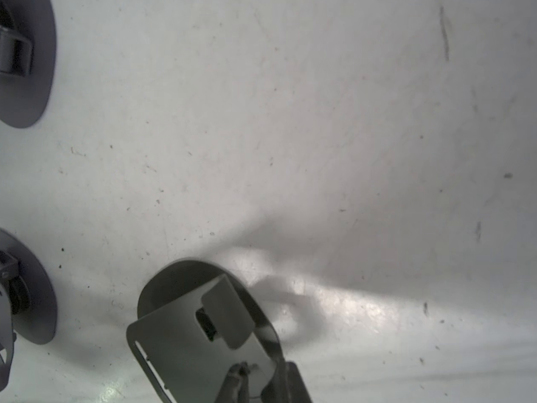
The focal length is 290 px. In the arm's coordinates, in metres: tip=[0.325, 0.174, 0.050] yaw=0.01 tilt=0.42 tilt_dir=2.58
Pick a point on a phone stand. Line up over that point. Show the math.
Phone stand: at (183, 351)
Spot straight below the gripper: (291, 318)
Error right in the picture ≈ -0.044 m
Error up in the picture ≈ -0.013 m
Picture right, in the arm's axes = (cos(yaw), sin(yaw)) = (cos(0.01), sin(0.01)) = (1.000, 0.010)
Picture up, in the arm's axes = (-sin(yaw), cos(yaw)) = (-0.010, 1.000)
Move = error right × picture right + error up × picture up = -0.044 × (1.000, 0.010) + (-0.013) × (-0.010, 1.000) = (-0.044, -0.013) m
Goal = tip + move = (0.325, 0.174) + (-0.044, -0.013) = (0.281, 0.161) m
Distance to move = √((-0.044)² + (-0.013)²) = 0.046 m
Lined up to begin with (within 0.02 m)? 0.046 ≥ 0.02, so no
